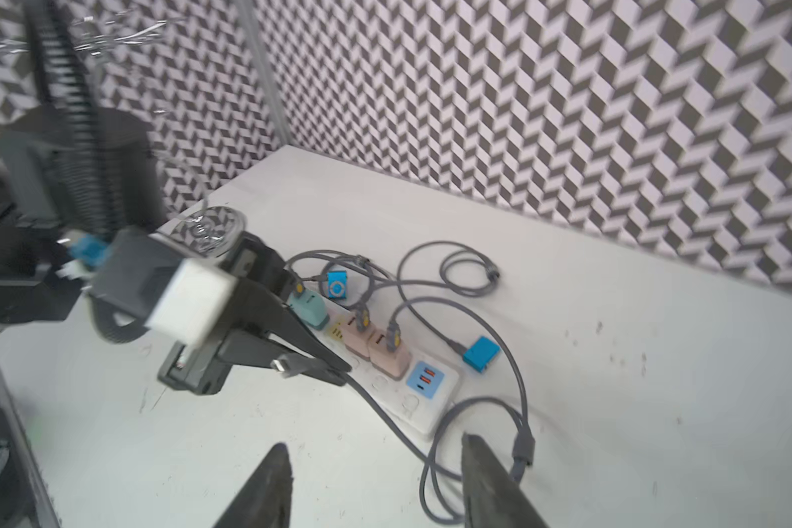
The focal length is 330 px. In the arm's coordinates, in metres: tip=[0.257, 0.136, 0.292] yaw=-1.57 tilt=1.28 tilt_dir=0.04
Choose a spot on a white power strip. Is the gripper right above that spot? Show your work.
White power strip: at (430, 413)
Spot straight below the gripper: below the picture
Gap right in the picture ≈ 0.049 m
Gap up in the picture ≈ 0.129 m
Picture right, in the arm's axes = (cos(yaw), sin(yaw)) = (cos(-1.57), sin(-1.57)) = (0.001, -1.000)
Picture up, in the arm's axes = (-sin(yaw), cos(yaw)) = (1.000, 0.001)
Move = gap right × picture right + gap up × picture up = 0.049 × (0.001, -1.000) + 0.129 × (1.000, 0.001) = (0.129, -0.049) m
Goal = tip + move = (0.257, 0.136) + (0.129, -0.049) = (0.386, 0.087) m
Length of the move = √(0.129² + (-0.049)²) = 0.138 m
Lined up (within 0.02 m)? 0.138 ≥ 0.02, so no
